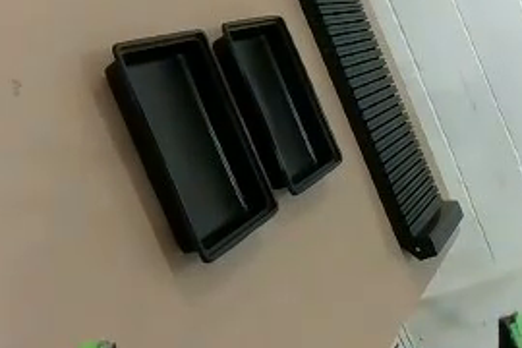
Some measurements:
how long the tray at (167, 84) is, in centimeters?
I'd guess 19.0 centimeters.

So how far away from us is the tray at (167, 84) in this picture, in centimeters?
About 62.0 centimeters.

